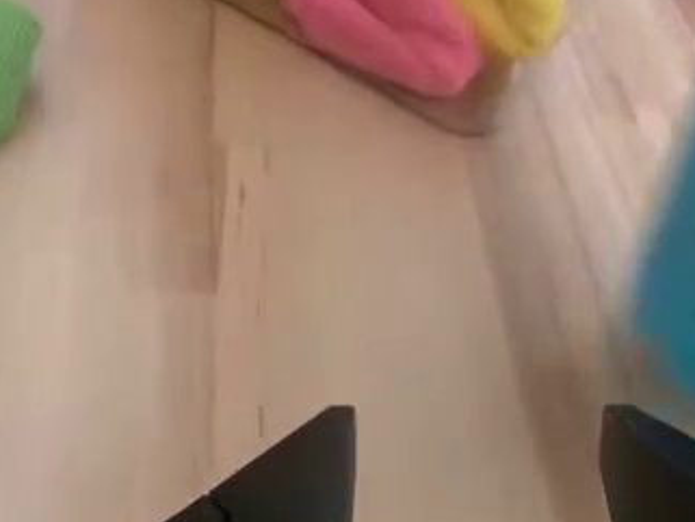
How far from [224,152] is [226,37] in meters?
0.072

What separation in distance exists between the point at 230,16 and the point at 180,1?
0.074 ft

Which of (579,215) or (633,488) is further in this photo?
(579,215)

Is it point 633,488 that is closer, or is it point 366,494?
point 633,488

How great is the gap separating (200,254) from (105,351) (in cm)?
5.0

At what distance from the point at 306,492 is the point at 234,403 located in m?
0.158

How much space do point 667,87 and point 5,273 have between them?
37.3 centimetres

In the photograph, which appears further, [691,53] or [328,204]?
[691,53]

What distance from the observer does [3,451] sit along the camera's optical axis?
203mm

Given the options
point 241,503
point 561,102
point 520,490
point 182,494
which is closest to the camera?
point 241,503

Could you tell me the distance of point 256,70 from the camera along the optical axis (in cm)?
32.6

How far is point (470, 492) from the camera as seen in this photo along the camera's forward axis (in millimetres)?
227

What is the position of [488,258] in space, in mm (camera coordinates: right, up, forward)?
(60, 1, 294)

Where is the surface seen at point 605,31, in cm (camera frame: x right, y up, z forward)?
(16.2, 14.4, 43.6)

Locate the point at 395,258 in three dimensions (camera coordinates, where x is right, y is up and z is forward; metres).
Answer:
(0.020, 0.001, 0.281)

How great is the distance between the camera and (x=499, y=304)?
0.281m

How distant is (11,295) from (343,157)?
0.459 ft

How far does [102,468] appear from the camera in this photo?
0.675ft

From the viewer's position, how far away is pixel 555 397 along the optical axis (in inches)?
10.23

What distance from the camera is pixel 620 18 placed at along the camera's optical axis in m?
0.454

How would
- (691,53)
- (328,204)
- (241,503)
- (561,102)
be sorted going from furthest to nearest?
(691,53), (561,102), (328,204), (241,503)

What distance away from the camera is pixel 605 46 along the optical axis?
425 mm

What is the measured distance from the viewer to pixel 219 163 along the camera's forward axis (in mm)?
287
